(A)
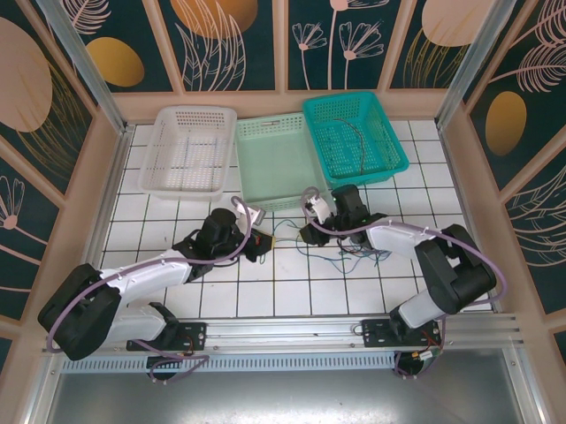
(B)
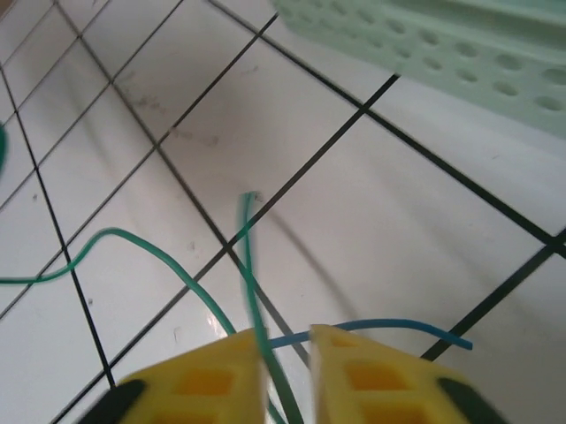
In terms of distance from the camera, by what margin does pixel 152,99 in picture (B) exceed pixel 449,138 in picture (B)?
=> about 4.1 inches
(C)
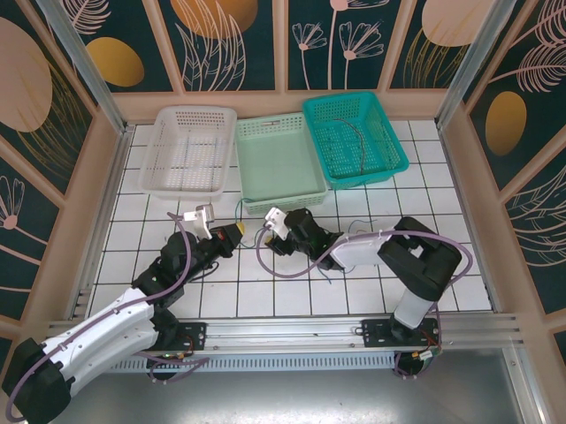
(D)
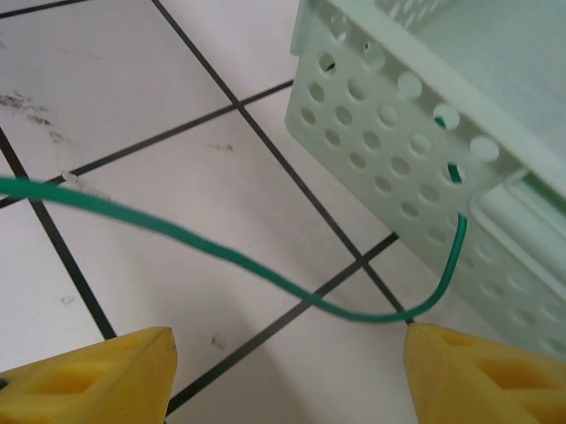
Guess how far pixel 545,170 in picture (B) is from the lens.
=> about 5.2 inches
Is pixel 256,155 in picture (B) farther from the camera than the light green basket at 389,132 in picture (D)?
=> yes
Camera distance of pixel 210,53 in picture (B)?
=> about 9.5 inches
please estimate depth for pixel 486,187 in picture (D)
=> about 4.2 inches
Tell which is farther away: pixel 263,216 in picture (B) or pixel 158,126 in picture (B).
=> pixel 158,126 in picture (B)
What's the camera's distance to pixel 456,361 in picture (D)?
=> about 2.7 inches
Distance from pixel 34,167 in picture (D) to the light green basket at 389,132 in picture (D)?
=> about 5.6 inches
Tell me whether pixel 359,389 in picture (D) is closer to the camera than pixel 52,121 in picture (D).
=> yes
